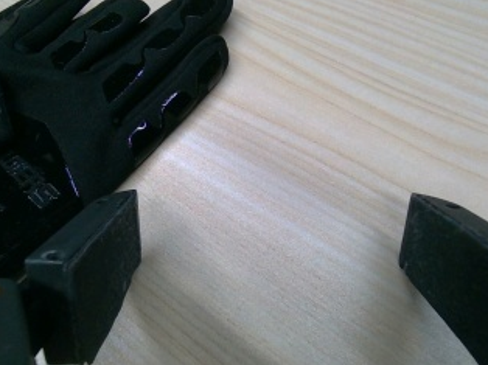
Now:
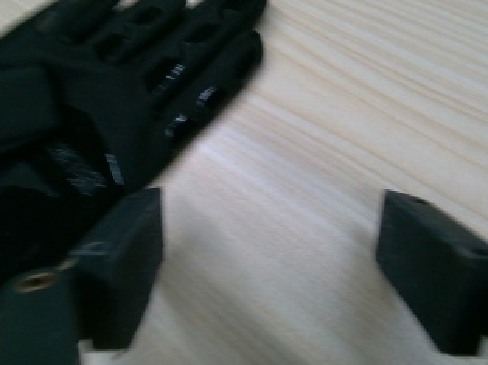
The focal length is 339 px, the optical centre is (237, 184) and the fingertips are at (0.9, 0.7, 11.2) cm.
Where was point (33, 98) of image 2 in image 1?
out of view
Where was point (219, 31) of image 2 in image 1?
[182, 37]
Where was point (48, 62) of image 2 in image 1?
[2, 72]
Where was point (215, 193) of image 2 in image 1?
[182, 201]
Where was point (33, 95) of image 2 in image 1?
out of view
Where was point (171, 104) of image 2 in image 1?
[133, 112]
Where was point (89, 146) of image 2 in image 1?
[44, 158]
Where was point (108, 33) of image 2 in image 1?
[66, 41]
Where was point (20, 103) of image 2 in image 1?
out of view
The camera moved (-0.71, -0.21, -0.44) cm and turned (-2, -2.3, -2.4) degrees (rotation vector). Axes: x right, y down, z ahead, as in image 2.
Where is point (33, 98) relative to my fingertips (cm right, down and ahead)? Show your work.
In image 1: out of view, so can't triangulate
Depth ≈ 12.0 cm
Right of the camera = (x − centre x) × depth ÷ focal length = (33 − 237) × 12.0 ÷ 339 = -7.2 cm
Down from the camera = (y − centre y) × depth ÷ focal length = (98 − 184) × 12.0 ÷ 339 = -3.0 cm
From the fingertips = (right, down, depth) − fingertips = (-7.2, -3.0, 12.0) − (0.9, 0.7, 11.2) = (-8.1, -3.7, 0.8) cm
If I closed now, would that point be between the fingertips? no
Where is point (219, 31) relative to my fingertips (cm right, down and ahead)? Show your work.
In image 1: (182, 37)
Lens distortion: small
Corrected for the turn = (182, 37) rotated by (2, 2.3, 2.4) degrees = (202, 22)
Parallax in x = 202 − 219 = -17 px
Pixels from centre = 202 − 237 = -35 px
Depth = (focal length × move right − pixels from centre × move ahead) ÷ parallax = (339 × (-0.71) − (-35) × (-0.44)) ÷ (-17) = (-240.69 − 15.4) ÷ (-17) = -256.09 ÷ (-17) = 15.1 cm
Right of the camera = (x − centre x) × depth ÷ focal length = (219 − 237) × 15.1 ÷ 339 = -0.8 cm
Down from the camera = (y − centre y) × depth ÷ focal length = (31 − 184) × 15.1 ÷ 339 = -6.8 cm
From the fingertips = (right, down, depth) − fingertips = (-0.8, -6.8, 15.1) − (0.9, 0.7, 11.2) = (-1.7, -7.5, 3.9) cm
If I closed now, would that point be between the fingertips? no
